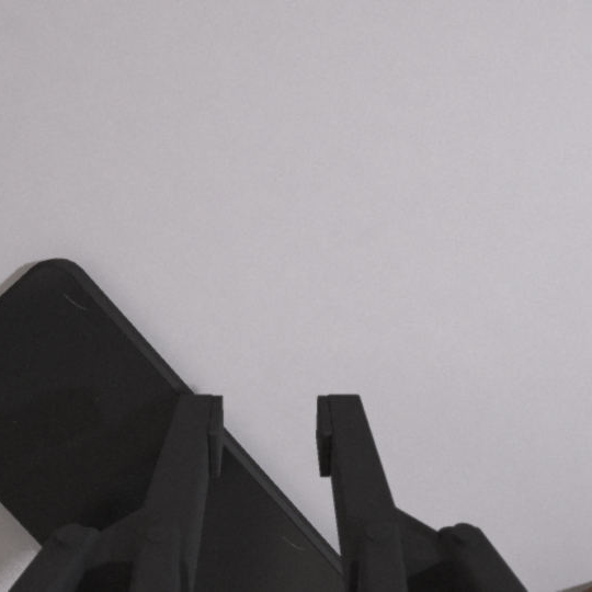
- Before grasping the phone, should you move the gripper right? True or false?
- False
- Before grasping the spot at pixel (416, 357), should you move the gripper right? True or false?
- True
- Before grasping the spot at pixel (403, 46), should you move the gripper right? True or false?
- True
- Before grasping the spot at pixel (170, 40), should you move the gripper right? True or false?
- False
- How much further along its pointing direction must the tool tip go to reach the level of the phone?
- Around 1.4 inches
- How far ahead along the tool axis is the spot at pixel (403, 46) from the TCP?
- Around 2.6 inches
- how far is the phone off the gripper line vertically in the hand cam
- Down: 1.1 inches
